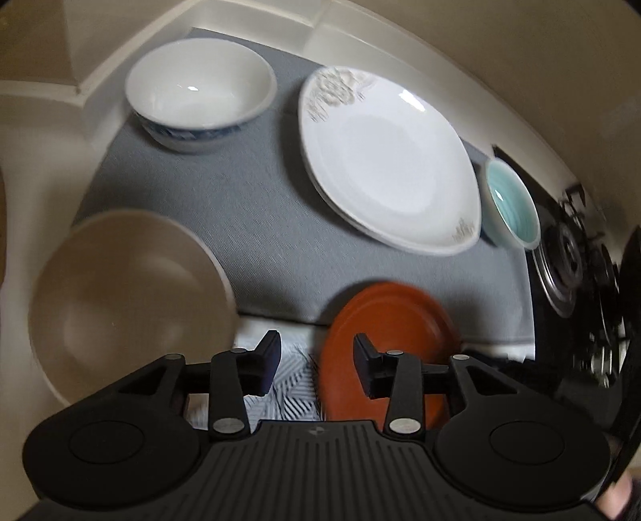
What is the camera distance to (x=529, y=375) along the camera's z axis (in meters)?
0.20

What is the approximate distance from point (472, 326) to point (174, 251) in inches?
10.85

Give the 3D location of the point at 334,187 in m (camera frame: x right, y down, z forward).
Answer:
(0.011, -0.062, 0.227)

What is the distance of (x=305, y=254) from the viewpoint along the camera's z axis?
9.02 inches

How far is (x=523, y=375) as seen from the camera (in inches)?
8.00

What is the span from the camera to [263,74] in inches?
7.73

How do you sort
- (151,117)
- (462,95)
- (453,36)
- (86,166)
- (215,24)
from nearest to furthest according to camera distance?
(151,117) < (86,166) < (215,24) < (453,36) < (462,95)

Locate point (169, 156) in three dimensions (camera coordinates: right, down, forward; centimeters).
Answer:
(-12.0, -8.9, 20.7)

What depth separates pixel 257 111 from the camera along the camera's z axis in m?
0.18

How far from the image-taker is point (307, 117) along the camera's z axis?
227 mm

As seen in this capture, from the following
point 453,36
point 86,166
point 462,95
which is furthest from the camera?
point 462,95

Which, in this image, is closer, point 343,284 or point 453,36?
point 343,284

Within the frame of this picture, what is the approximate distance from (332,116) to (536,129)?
487 mm

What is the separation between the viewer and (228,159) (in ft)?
0.74

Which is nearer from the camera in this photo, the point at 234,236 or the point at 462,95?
the point at 234,236

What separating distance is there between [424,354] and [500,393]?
179 mm

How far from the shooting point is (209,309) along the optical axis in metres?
0.18

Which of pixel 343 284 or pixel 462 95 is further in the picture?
pixel 462 95

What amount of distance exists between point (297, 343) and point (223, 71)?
0.734 feet

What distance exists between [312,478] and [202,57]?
0.27 metres

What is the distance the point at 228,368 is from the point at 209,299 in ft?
0.33

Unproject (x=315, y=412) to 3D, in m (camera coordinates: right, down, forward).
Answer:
(-0.003, 0.102, 0.197)

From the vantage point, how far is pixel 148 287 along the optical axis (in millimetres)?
173
